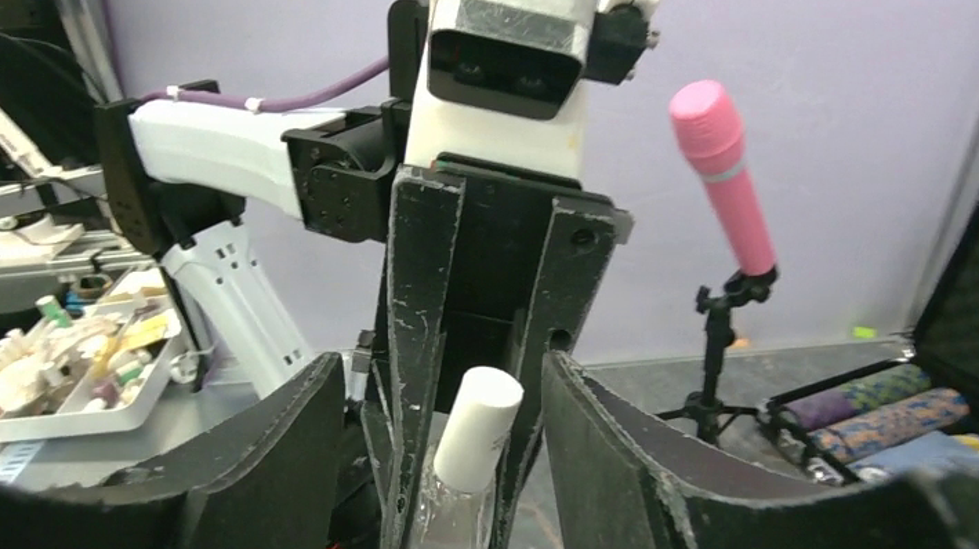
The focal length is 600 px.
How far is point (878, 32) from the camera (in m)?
0.650
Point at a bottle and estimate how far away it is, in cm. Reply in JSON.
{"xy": [454, 500], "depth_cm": 15.8}
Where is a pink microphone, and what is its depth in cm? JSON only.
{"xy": [707, 122], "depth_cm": 40.9}
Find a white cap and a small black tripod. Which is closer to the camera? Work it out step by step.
White cap: at (471, 444), depth ≈ 14.9 cm
Small black tripod: at (747, 287), depth ≈ 53.3 cm
Comparison: 14.9 < 53.3
Closer to the camera: white cap
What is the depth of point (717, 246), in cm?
78.8
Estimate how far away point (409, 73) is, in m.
0.269
